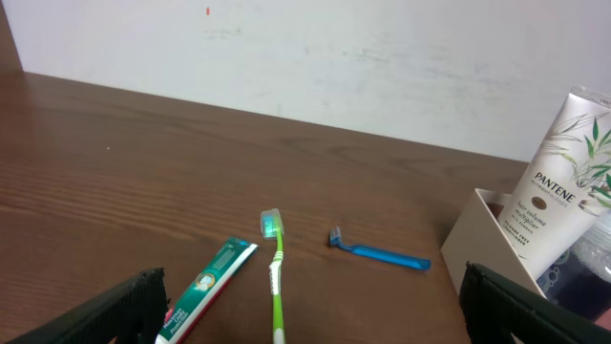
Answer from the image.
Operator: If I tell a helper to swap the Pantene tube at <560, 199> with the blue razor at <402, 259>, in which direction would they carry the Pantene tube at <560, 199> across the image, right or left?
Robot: left
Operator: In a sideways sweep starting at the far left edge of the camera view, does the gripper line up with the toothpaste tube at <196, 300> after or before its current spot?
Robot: before
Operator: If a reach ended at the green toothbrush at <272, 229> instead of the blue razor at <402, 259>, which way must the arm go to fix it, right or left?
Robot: right
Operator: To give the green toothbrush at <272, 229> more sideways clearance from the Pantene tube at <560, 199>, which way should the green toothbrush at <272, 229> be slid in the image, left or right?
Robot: left
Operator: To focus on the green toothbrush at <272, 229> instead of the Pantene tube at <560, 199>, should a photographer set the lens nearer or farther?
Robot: farther
